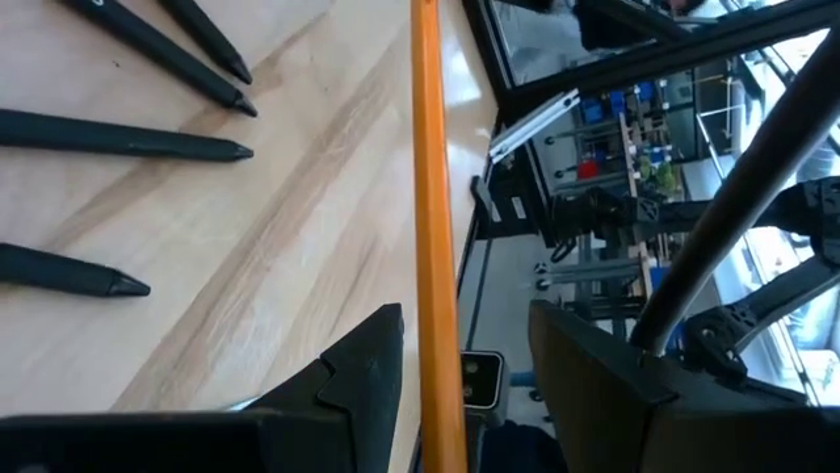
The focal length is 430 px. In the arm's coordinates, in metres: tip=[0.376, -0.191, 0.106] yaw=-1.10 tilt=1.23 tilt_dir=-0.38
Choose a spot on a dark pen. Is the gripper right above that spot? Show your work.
Dark pen: at (33, 268)
Going straight down, the gripper lands at: (186, 333)
Offset right in the picture ≈ -0.049 m
Offset up in the picture ≈ 0.012 m
Picture right, in the arm's axes = (cos(yaw), sin(yaw)) = (cos(-1.10), sin(-1.10)) = (0.454, -0.891)
Picture up, in the arm's axes = (-sin(yaw), cos(yaw)) = (0.891, 0.454)
Move = offset right × picture right + offset up × picture up = -0.049 × (0.454, -0.891) + 0.012 × (0.891, 0.454) = (-0.012, 0.049) m
Goal = tip + move = (0.376, -0.191) + (-0.012, 0.049) = (0.364, -0.142) m
Distance to move = √((-0.012)² + 0.049²) = 0.050 m
Lined up (within 0.02 m)? 0.050 ≥ 0.02, so no
